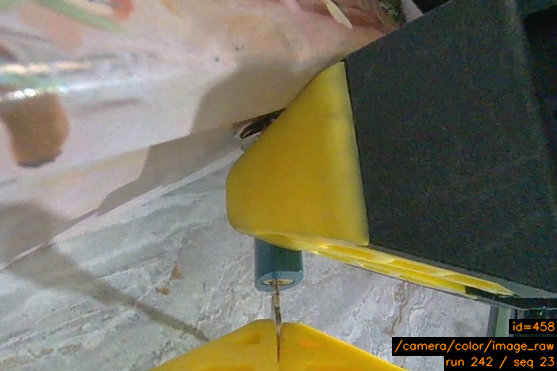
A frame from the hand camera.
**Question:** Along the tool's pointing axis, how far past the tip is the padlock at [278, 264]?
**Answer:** 1.0 cm.

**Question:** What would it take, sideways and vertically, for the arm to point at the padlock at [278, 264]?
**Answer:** 0.0 cm right, 1.7 cm up.

